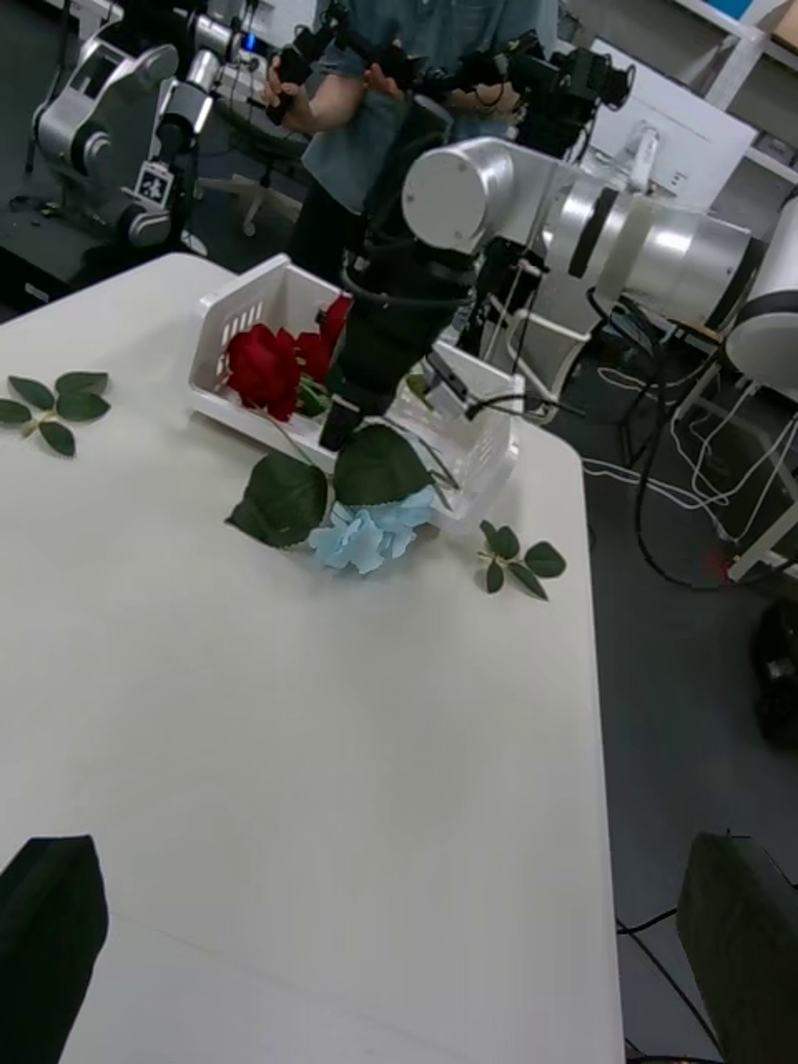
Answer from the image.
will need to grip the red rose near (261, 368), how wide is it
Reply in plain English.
I'd estimate 7.4 cm.
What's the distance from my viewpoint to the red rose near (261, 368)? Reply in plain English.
I'd say 69.1 cm.
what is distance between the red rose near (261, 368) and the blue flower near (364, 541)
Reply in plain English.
~23.2 cm
